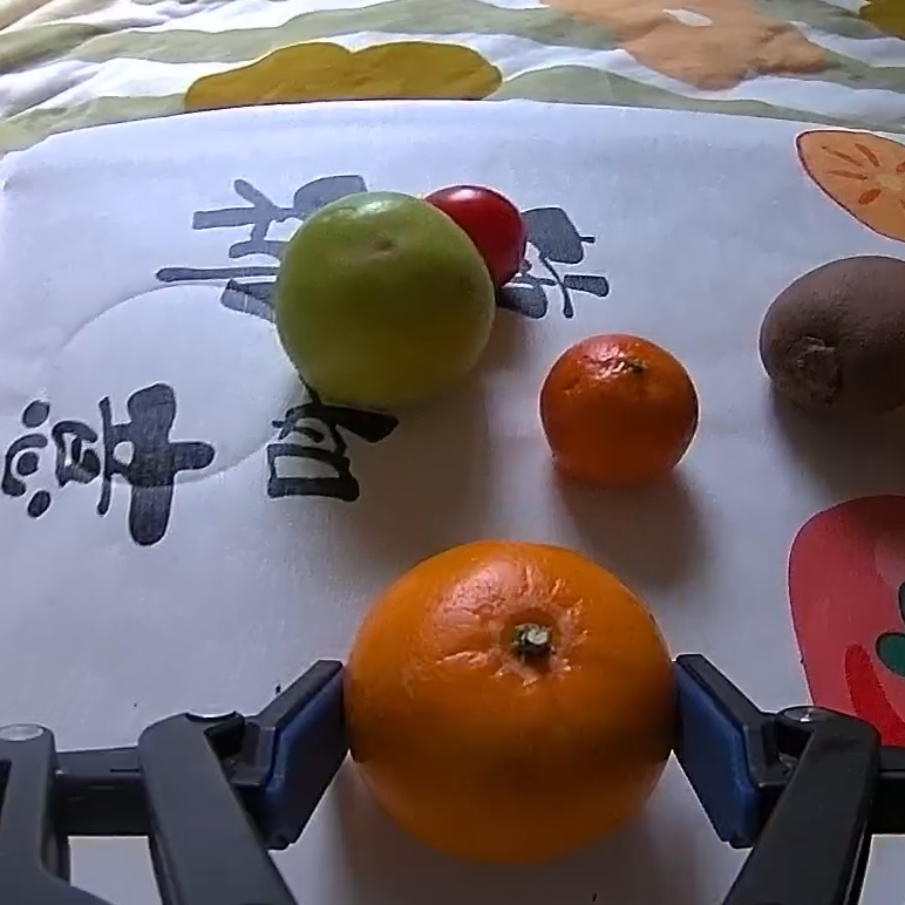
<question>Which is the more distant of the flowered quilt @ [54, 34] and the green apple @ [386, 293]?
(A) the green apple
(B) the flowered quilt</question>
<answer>B</answer>
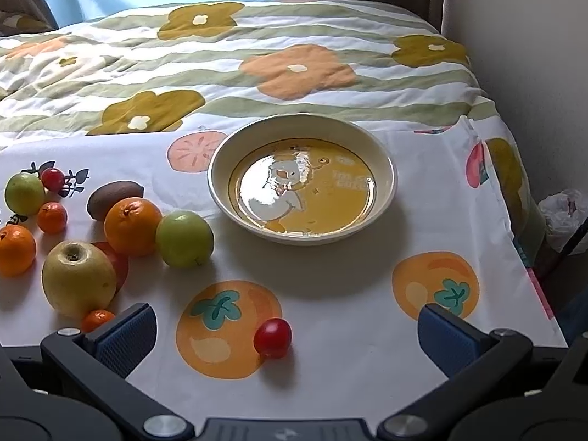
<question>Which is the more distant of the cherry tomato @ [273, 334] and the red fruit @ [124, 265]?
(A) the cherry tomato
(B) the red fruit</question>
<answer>B</answer>
